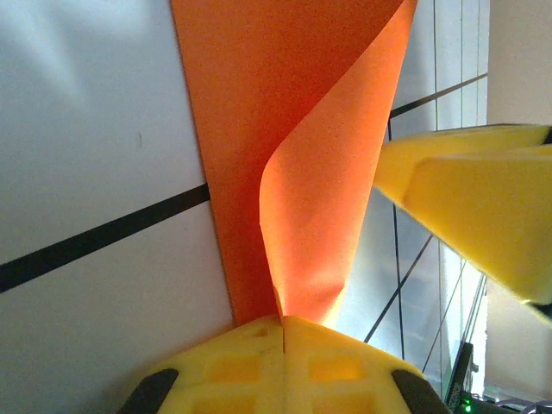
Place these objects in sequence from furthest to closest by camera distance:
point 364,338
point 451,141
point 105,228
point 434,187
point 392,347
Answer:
point 392,347, point 364,338, point 451,141, point 434,187, point 105,228

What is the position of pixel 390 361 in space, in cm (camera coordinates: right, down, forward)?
(2.3, 3.0, 6.8)

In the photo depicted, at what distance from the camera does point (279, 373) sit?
2.48 inches

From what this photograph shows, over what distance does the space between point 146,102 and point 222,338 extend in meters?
0.053

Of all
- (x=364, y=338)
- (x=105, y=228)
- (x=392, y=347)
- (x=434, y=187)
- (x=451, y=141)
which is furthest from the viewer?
(x=392, y=347)

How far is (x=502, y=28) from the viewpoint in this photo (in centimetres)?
46.6

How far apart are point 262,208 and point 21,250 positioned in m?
0.048

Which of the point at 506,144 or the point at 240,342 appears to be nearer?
the point at 240,342

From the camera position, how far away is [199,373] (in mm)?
64

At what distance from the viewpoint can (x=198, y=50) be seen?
0.072 metres

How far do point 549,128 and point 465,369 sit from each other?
1.207 ft

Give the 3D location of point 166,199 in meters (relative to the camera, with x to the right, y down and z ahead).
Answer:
(-0.023, -0.002, 0.072)

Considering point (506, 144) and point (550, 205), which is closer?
point (550, 205)

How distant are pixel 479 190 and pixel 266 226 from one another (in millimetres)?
50

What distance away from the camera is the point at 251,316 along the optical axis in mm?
93

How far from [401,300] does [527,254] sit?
14.7 centimetres

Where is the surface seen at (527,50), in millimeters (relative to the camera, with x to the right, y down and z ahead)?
(346, -217, 462)

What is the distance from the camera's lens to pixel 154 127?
0.069 metres

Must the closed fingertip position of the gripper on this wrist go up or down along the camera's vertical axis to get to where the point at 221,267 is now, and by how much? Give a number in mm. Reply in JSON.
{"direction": "up", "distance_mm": 19}

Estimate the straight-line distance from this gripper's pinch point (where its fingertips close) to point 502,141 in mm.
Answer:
101

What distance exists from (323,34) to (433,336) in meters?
0.286

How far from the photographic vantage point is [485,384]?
0.682m

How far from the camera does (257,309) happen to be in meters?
0.094

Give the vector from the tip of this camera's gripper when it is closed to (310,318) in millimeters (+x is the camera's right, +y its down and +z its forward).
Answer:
(10, -1, 9)

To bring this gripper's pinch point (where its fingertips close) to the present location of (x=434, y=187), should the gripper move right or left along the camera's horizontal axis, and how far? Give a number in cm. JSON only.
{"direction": "right", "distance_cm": 3.9}

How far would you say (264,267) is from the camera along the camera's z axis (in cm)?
8.9
